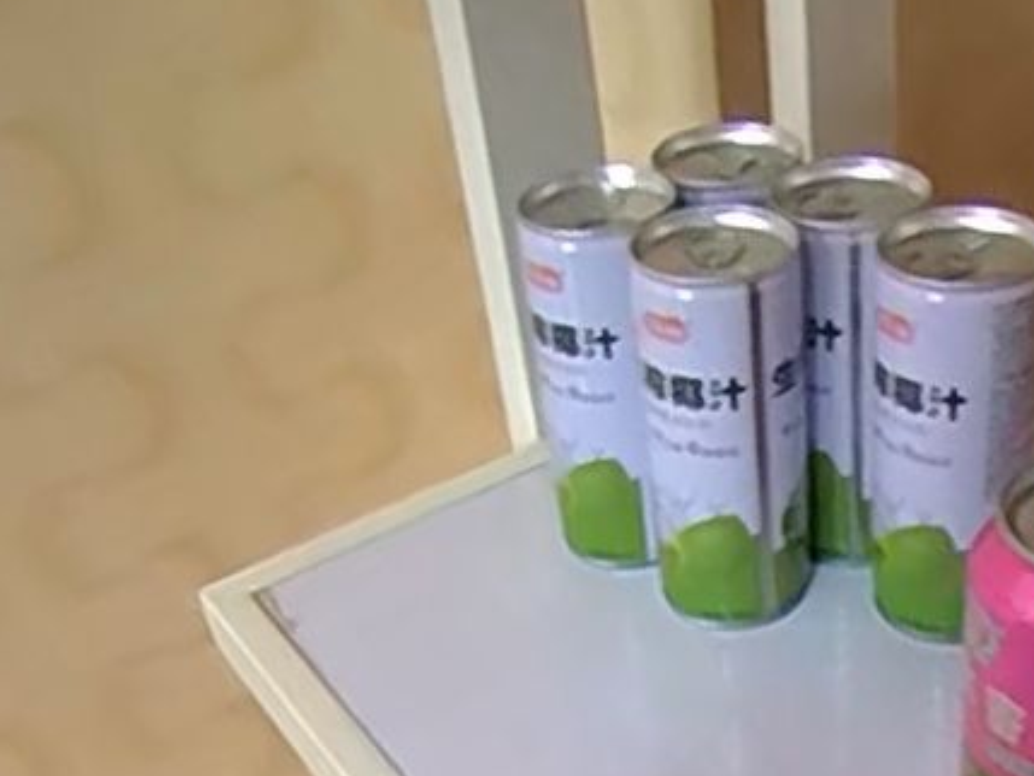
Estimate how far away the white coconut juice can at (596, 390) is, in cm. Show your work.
Opposite edges: (607, 164), (580, 558)
Actual span ≈ 13.2 cm
Span in pixels = √((607 - 580)² + (558 - 164)²) = 395 px
Focal length ≈ 1500 px
Distance from the camera = focal length × actual span / span in pixels = 1500 × 13.2 / 395 = 50.1 cm
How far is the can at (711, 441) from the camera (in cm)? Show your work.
Opposite edges: (713, 204), (729, 623)
Actual span ≈ 13.5 cm
Span in pixels = √((729 - 713)² + (623 - 204)²) = 419 px
Distance from the camera = focal length × actual span / span in pixels = 1500 × 13.5 / 419 = 48.3 cm
